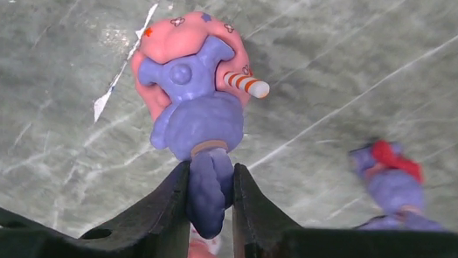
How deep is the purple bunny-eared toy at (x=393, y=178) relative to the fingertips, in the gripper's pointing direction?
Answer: Estimated 1.2 in.
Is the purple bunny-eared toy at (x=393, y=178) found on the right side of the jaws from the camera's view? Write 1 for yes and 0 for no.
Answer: 1
